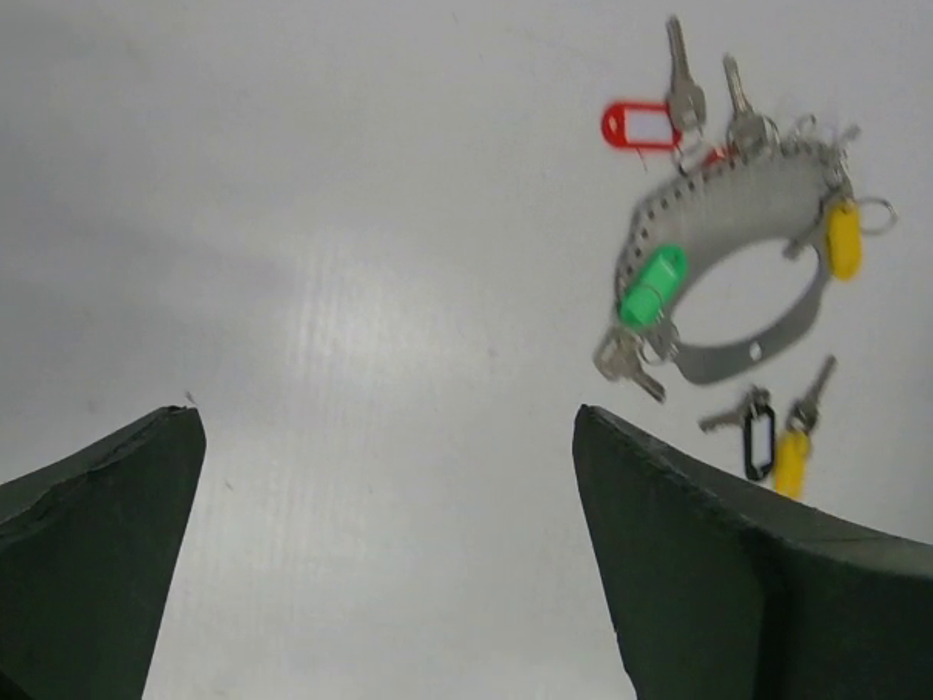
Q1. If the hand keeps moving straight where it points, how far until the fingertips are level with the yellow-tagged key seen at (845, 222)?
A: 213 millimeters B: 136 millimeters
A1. A

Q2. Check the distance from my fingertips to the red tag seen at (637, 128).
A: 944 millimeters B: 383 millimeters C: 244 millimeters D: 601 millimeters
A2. C

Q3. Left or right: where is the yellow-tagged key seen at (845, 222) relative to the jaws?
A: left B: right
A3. B

